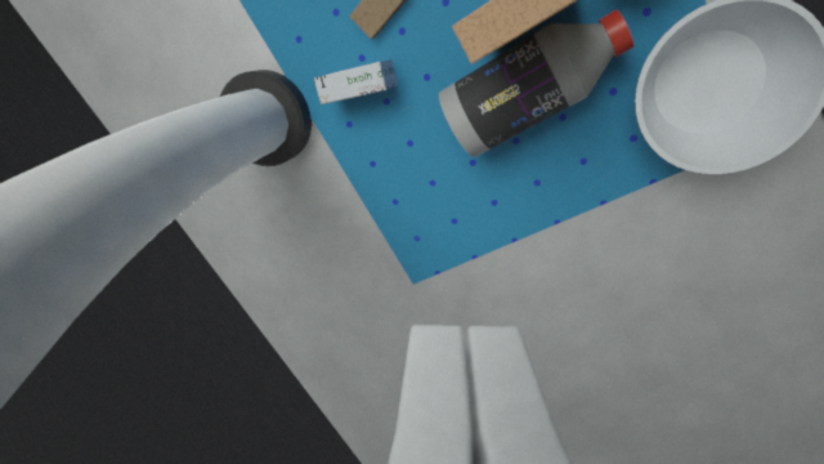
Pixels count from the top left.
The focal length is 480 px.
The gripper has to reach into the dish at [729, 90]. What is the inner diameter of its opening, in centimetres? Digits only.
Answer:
11
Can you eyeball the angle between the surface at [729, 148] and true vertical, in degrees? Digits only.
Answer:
23
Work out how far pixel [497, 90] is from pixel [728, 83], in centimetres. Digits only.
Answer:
18
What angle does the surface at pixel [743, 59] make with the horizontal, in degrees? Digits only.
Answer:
0
